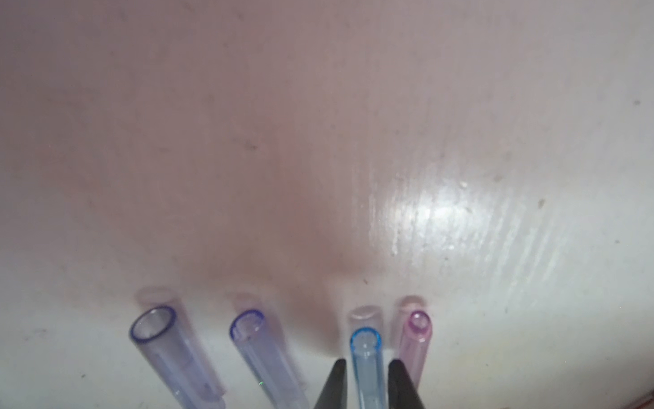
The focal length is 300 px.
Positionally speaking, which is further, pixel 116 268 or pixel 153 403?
pixel 153 403

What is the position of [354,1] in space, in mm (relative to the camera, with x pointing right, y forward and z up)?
(5, 50, 32)

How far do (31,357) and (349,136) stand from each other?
108 mm

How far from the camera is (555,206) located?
70 mm

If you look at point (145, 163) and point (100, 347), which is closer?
point (145, 163)

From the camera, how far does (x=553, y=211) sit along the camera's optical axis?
0.071m

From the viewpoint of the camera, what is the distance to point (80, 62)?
5.7 centimetres

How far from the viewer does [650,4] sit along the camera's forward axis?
0.158 ft

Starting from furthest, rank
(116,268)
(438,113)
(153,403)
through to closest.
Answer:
(153,403)
(116,268)
(438,113)

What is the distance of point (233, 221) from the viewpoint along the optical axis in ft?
0.241

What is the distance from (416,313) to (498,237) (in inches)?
1.25

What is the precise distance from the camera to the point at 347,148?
0.064 meters

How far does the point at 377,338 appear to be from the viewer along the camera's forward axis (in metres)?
0.092

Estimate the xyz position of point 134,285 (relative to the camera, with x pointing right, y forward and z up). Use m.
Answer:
(-0.048, 0.083, -0.019)

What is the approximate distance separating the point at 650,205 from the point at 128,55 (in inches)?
4.85

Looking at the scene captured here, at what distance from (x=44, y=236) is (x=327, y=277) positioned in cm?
6.3

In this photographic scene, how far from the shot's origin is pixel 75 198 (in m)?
0.070

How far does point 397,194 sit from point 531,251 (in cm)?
4.5

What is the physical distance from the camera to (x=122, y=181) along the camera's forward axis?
0.068 meters

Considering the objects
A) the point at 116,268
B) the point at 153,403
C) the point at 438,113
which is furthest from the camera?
the point at 153,403

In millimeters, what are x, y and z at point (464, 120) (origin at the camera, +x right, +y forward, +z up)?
(29, 60, 17)

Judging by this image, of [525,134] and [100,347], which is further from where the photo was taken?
[100,347]

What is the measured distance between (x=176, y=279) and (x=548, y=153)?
3.74 inches
